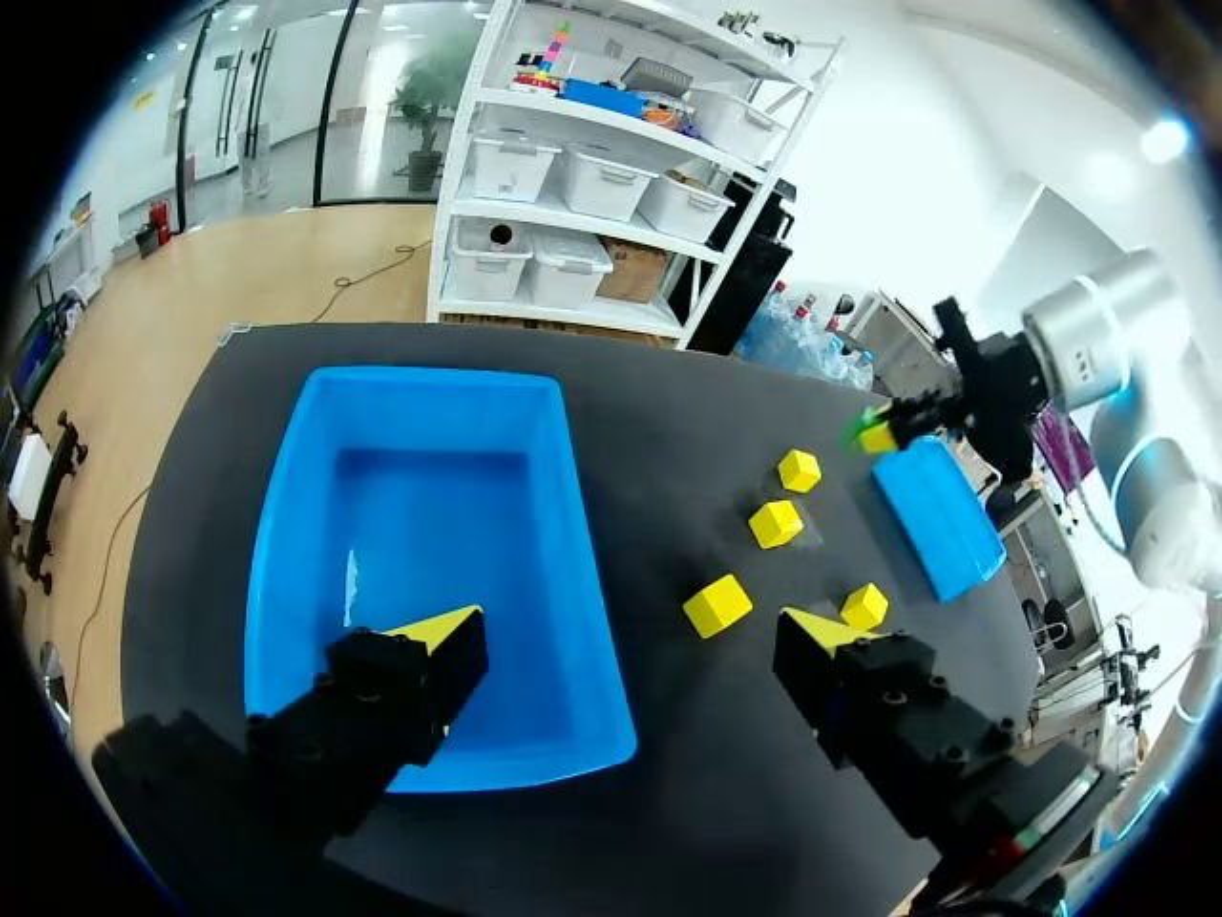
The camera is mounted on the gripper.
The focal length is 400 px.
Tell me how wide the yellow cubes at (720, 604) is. 43mm
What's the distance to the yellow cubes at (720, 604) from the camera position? 248mm
